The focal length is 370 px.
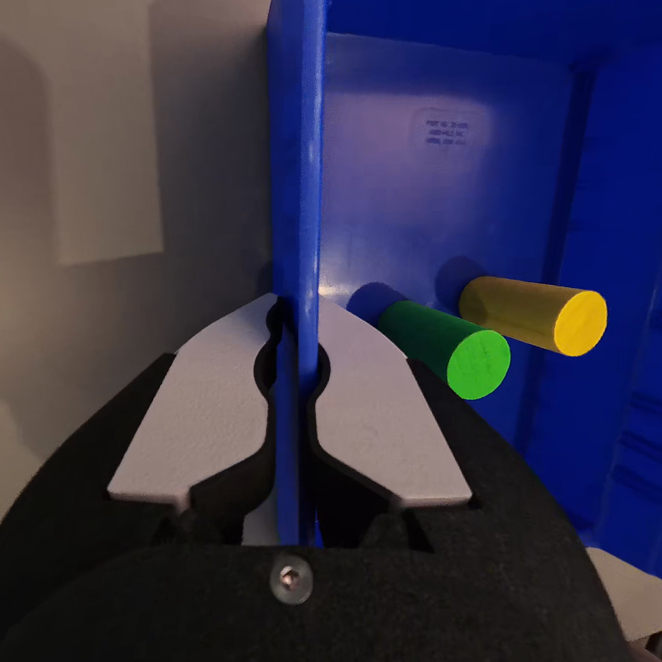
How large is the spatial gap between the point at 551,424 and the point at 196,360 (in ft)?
0.833

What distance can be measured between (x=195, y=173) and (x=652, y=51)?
0.749 feet

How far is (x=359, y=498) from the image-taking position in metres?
0.069

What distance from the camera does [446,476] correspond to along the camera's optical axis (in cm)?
7.1

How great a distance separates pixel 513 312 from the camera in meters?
0.188

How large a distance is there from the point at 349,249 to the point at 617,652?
0.161 meters

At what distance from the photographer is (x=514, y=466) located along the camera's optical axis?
0.074 meters

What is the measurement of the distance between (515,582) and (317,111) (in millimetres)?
92

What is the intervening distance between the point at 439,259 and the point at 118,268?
0.534 ft

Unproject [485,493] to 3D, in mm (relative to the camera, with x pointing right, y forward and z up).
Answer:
(26, 69, -28)

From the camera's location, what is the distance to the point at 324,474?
7.2cm

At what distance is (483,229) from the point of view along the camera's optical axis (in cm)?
21.5

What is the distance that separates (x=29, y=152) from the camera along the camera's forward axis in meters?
0.133

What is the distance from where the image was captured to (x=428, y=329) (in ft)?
0.557

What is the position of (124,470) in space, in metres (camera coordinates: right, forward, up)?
(-0.038, 0.064, -0.025)

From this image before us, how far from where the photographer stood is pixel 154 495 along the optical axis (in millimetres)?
61

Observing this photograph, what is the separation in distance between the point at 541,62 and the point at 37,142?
0.244 m

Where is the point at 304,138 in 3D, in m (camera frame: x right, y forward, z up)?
(-0.007, 0.081, 0.043)
